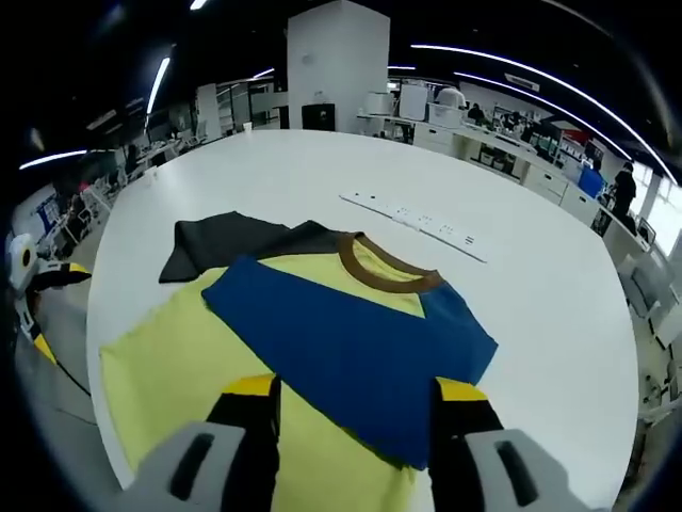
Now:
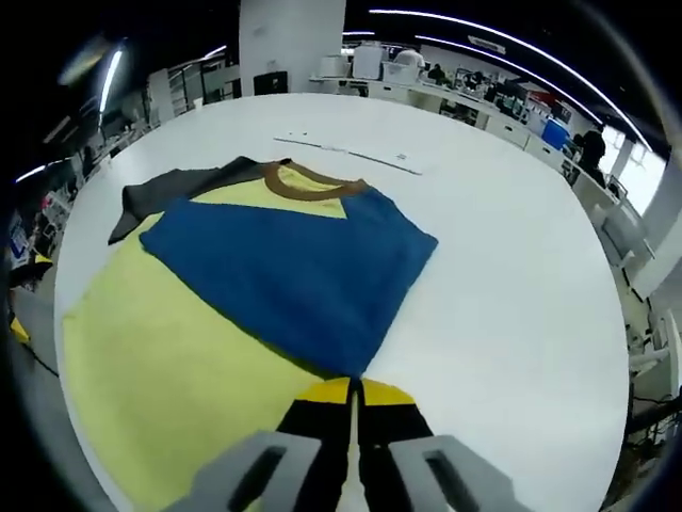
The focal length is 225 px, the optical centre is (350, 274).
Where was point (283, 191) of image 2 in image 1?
[361, 275]
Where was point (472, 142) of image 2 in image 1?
[522, 209]
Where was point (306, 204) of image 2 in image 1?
[385, 295]
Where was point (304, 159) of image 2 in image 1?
[374, 231]
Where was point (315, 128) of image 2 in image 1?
[379, 188]
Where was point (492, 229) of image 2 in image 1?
[540, 323]
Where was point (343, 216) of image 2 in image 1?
[422, 314]
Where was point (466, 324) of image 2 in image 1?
[510, 418]
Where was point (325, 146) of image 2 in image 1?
[397, 218]
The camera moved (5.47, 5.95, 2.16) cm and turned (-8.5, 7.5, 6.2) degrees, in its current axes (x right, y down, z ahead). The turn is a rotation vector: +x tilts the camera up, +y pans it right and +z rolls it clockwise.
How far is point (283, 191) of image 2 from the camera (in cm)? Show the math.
In image 1: (361, 275)
Lens distortion: too large to triangulate
Depth: about 24.3 cm
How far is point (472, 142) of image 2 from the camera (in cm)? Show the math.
In image 1: (522, 209)
Lens distortion: too large to triangulate
Depth: about 45.7 cm
